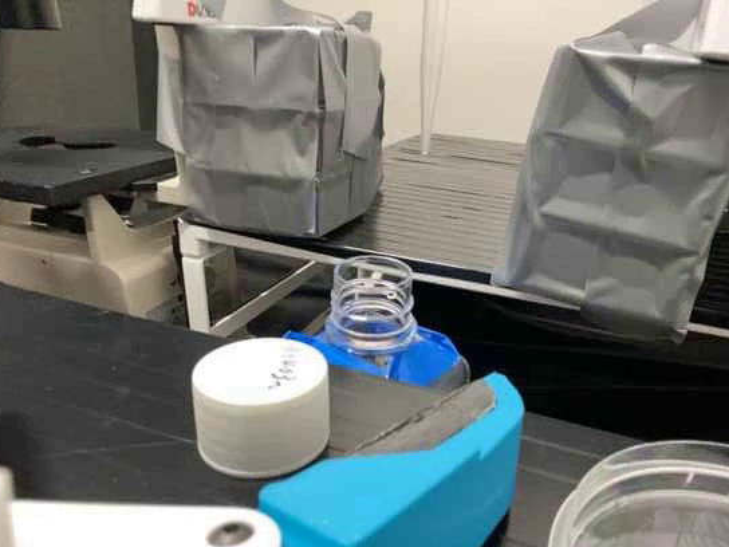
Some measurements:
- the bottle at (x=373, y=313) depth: 0.26 m
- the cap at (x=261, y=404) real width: 0.04 m
